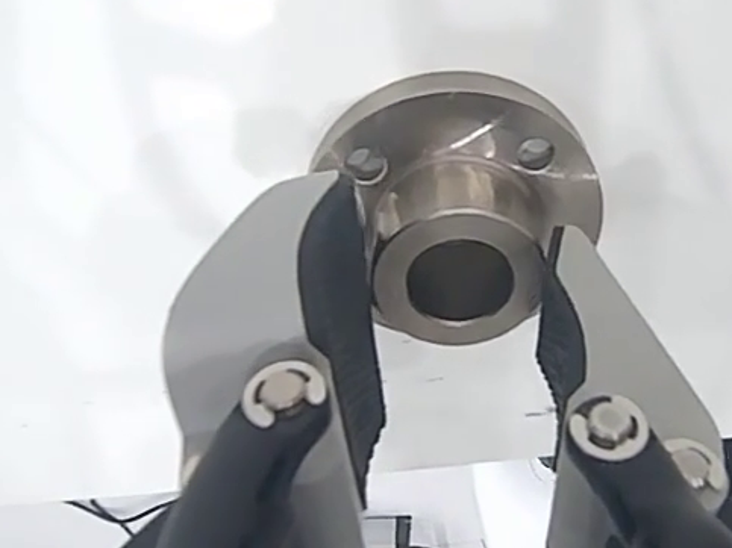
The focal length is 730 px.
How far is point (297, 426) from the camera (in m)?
0.08
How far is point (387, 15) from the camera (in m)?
0.12
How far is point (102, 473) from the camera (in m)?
0.18
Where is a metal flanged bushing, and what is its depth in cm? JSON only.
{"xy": [467, 171], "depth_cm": 11.6}
